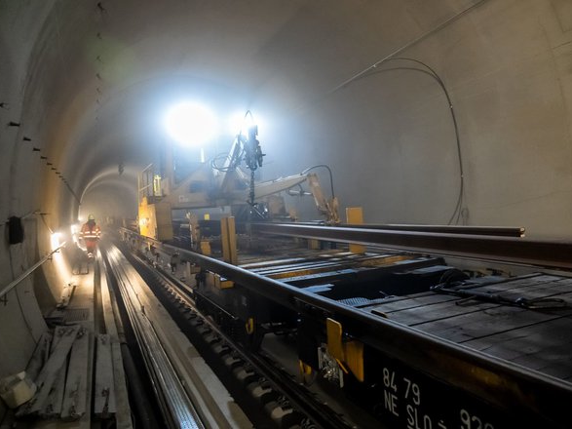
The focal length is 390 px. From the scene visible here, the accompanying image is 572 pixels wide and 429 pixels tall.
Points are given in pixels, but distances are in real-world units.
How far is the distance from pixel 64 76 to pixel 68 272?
6.87 metres

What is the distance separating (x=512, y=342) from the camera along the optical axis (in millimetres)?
2062

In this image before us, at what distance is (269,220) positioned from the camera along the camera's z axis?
757 centimetres

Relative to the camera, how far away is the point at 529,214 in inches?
200

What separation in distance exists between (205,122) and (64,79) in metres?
5.50

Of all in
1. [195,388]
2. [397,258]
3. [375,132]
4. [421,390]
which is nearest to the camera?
[421,390]

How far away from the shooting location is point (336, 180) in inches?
352

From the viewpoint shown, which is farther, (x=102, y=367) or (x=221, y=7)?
(x=221, y=7)

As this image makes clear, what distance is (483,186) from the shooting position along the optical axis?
5671 millimetres

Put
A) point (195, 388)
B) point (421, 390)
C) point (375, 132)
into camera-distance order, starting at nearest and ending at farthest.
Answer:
1. point (421, 390)
2. point (195, 388)
3. point (375, 132)

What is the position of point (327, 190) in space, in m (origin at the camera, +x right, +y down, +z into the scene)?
(1.01, -0.57, 9.42)

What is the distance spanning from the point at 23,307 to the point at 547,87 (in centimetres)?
662

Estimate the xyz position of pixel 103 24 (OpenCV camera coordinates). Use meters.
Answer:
(-2.43, -2.53, 5.34)

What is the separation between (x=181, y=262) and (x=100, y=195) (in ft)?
108

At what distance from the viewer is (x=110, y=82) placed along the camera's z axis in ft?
24.9

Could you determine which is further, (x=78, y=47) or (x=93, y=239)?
(x=93, y=239)

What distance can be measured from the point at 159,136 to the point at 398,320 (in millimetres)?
11599

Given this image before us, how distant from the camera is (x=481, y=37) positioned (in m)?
5.18

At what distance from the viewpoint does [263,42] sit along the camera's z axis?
8.08m

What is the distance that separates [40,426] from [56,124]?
5.07 meters

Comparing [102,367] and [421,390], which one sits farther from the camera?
[102,367]

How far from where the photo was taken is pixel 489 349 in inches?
77.7

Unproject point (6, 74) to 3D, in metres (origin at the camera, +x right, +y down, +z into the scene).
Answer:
(-2.40, -1.20, 3.47)
